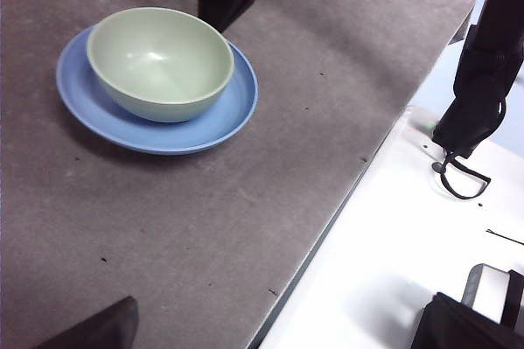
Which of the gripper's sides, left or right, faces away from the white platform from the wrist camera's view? Left.
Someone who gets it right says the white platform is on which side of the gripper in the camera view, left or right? Right.
